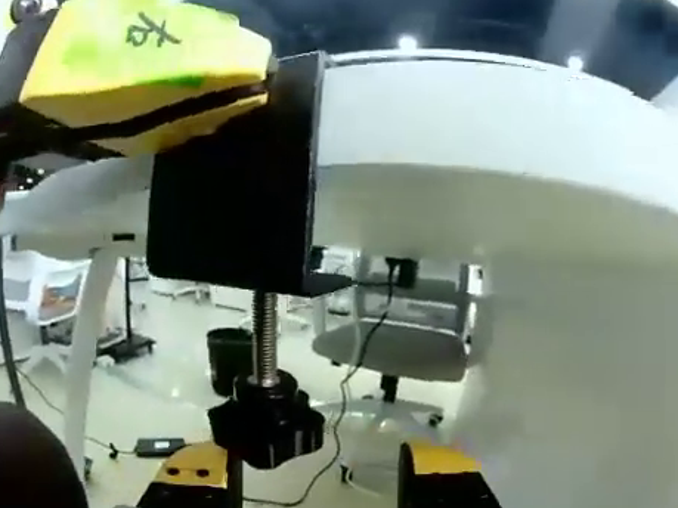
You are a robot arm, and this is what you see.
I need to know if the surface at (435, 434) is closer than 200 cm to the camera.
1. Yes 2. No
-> 1.
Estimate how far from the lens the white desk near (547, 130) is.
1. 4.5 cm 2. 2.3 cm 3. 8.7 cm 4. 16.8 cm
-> 1.
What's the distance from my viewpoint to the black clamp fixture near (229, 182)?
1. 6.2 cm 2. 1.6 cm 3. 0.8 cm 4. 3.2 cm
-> 1.
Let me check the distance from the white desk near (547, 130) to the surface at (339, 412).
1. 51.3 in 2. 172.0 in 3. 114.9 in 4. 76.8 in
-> 1.
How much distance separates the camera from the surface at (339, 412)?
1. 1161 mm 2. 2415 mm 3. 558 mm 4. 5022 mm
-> 1.
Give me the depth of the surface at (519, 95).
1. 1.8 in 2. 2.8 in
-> 1.
